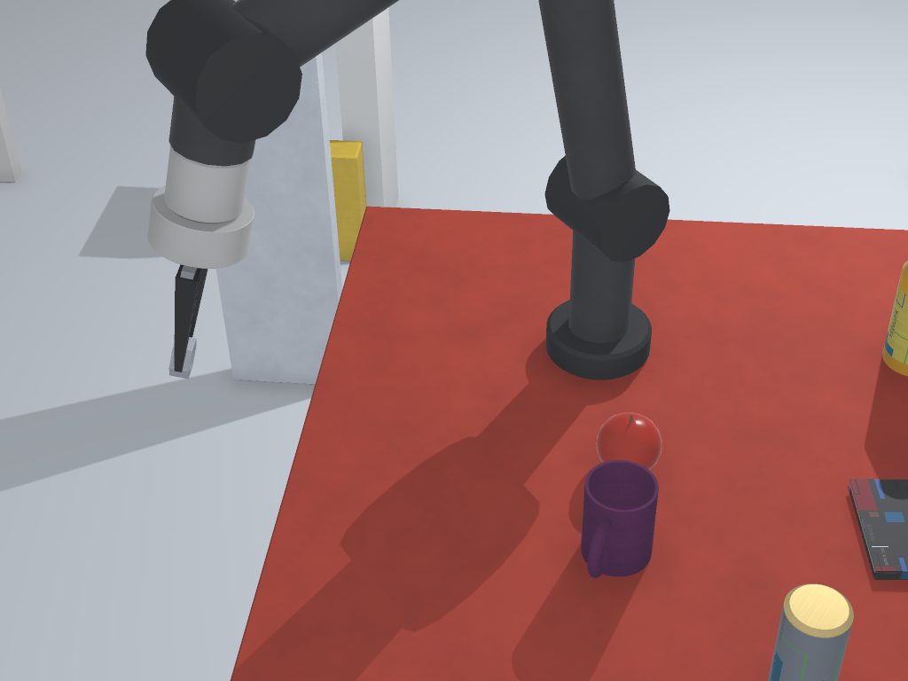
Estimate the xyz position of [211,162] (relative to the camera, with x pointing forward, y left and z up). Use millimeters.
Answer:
(1052, 189, 138)

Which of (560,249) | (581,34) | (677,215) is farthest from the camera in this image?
(677,215)

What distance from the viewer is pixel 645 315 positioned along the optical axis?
1.501 m

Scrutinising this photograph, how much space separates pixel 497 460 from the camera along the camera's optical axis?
1.370 meters

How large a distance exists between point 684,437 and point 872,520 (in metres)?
0.207

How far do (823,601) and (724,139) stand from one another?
2.144 m

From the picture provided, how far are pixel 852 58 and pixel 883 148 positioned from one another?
435 mm

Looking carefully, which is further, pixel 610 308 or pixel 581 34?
pixel 610 308

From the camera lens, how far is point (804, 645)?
1039mm

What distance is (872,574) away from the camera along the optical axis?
48.94 inches

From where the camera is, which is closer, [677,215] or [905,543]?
[905,543]

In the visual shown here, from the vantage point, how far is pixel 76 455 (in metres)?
2.292

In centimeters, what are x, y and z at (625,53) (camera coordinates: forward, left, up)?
(339.9, -43.1, 72.0)

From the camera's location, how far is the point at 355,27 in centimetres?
106.5

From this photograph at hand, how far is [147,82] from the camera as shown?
10.908 feet

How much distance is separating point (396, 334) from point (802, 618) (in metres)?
0.636

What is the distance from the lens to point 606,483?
125.8 cm

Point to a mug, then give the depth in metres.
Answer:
[617,529], 1.209 metres
